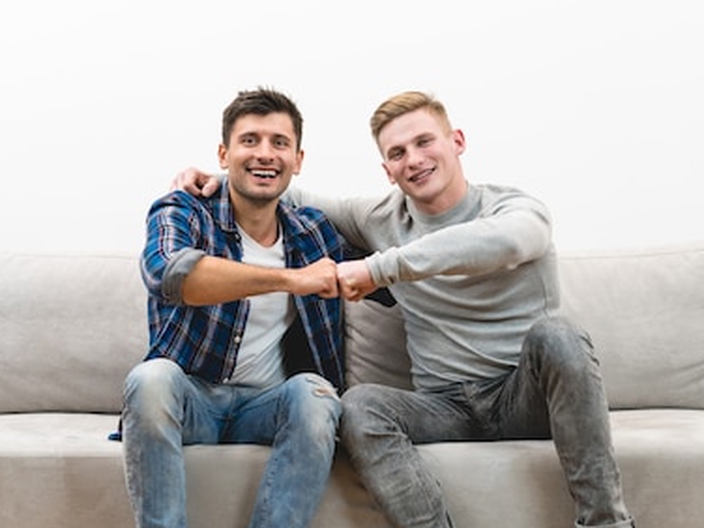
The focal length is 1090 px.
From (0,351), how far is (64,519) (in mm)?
677

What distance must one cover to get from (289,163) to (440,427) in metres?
0.63

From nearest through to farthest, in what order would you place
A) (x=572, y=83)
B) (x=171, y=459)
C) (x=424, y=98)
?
1. (x=171, y=459)
2. (x=424, y=98)
3. (x=572, y=83)

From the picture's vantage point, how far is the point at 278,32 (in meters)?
3.40

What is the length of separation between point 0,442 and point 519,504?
102cm

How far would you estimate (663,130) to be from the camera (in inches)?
132

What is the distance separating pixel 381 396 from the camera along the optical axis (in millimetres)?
2112

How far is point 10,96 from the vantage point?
3400 millimetres

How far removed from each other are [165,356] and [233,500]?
1.11ft

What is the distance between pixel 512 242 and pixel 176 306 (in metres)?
0.69

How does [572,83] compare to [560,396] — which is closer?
[560,396]

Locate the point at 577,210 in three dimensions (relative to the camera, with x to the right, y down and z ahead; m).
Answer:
(0.69, -0.16, 3.36)

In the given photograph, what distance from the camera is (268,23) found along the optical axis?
3.40 m

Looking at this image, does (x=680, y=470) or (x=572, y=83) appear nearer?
(x=680, y=470)

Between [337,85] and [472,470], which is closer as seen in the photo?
[472,470]

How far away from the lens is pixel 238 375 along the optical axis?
7.42 feet

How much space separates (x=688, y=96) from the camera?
3.37m

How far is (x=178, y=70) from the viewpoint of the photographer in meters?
3.40

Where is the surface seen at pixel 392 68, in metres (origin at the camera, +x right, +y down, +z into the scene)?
(0.12, -0.60, 3.39)

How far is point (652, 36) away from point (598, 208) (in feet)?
1.81

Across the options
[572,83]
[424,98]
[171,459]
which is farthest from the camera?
[572,83]

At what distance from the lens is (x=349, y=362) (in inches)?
103

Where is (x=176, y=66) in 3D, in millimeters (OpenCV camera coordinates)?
(-539, -607, 3400)
